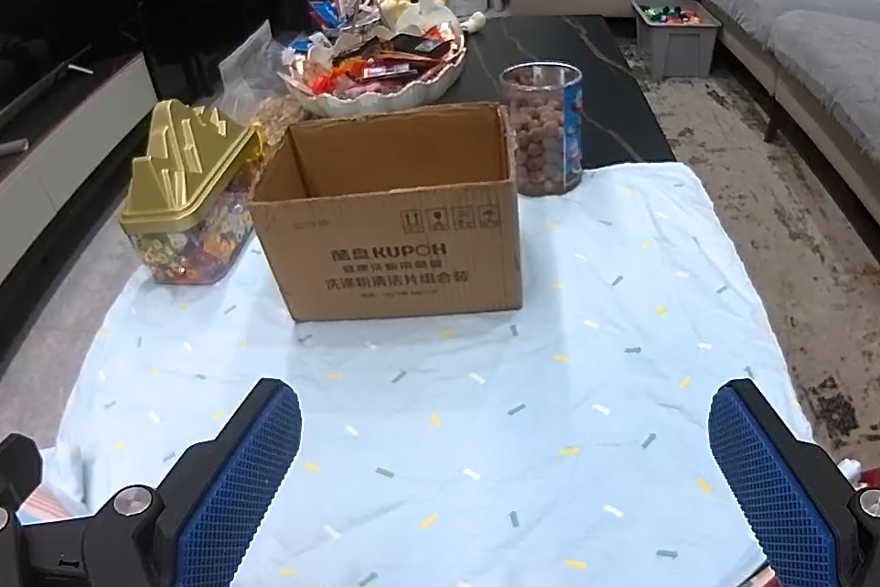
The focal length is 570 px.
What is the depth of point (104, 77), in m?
1.462
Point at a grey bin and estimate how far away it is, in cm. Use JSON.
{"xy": [671, 52], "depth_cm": 184.3}
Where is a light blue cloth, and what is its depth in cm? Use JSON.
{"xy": [509, 473], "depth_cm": 39.9}
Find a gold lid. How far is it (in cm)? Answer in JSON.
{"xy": [194, 147], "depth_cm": 58.1}
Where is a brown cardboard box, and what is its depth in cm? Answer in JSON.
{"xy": [377, 217], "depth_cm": 46.2}
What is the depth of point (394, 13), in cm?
112.9
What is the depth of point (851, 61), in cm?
100.1
